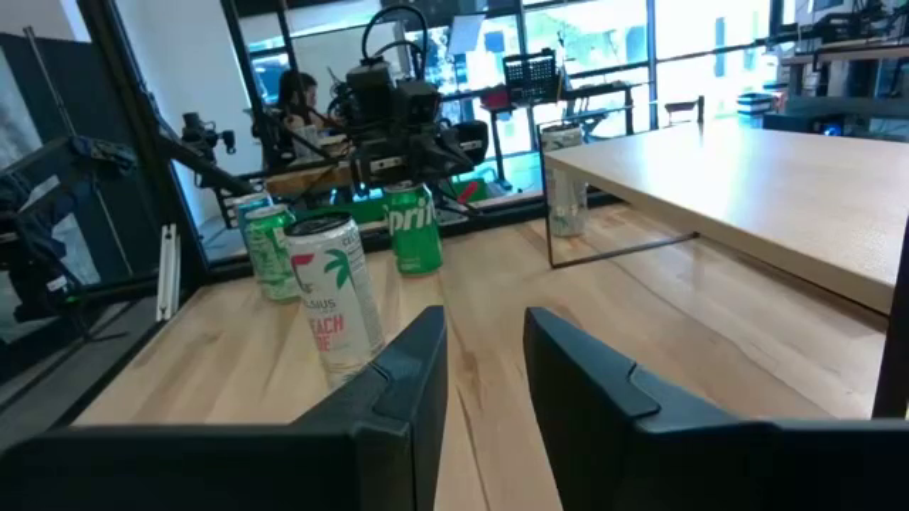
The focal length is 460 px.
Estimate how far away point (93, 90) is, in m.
2.147
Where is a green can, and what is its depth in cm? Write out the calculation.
Location: (408, 206)
Edges: (404, 182), (421, 273)
Apparent size = √((421 − 404)² + (273 − 182)²) = 93 px
Real size ≈ 12.4 cm
Depth = focal length × real size / apparent size = 460 × 12.4 / 93 = 61.3 cm
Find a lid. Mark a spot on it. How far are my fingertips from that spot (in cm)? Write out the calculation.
Where the fingertips would meet: pixel (496, 335), depth ≈ 10.9 cm
Lid: pixel (317, 224), depth ≈ 34.9 cm
Forward = object depth − fingertip depth = 34.9 − 10.9 = 24.0 cm
Right of the fingertips ≈ -11.2 cm
Down from the fingertips ≈ -4.3 cm
Total distance = √(forward² + right² + down²) = √(24.0² + (-11.2)² + (-4.3)²) = 26.8 cm
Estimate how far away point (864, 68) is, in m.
2.880
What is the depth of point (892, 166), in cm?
29.2
